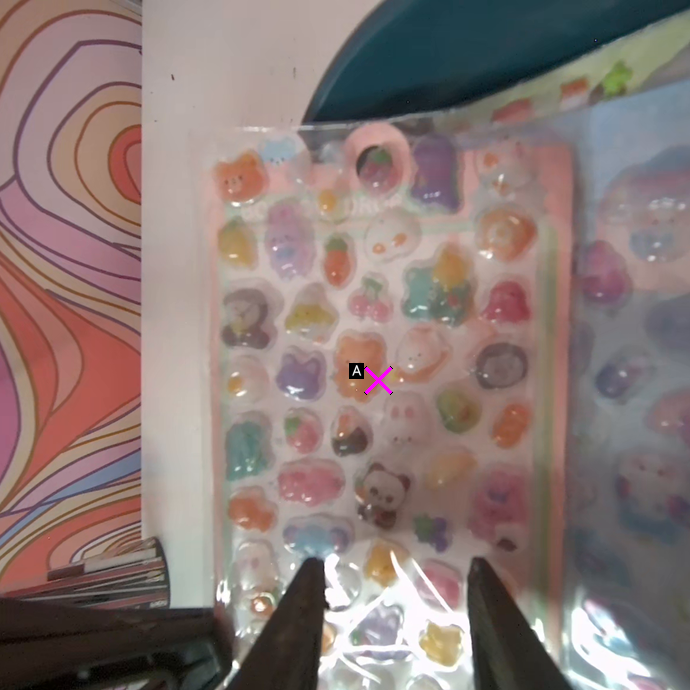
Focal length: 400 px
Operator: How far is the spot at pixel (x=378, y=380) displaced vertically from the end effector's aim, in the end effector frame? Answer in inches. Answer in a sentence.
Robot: In gripper coordinates, the vertical delta from the gripper's pointing axis to the spot at pixel (x=378, y=380) is 1.3 inches up.
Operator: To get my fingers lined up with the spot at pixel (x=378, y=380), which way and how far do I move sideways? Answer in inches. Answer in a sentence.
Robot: For the fingers to line up with the spot at pixel (x=378, y=380), the hand should shift 0.2 inches left.
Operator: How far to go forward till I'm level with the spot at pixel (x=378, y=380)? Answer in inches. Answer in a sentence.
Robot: The forward offset of the spot at pixel (x=378, y=380) from the gripper's fingertips along the approach axis is 1.3 inches.
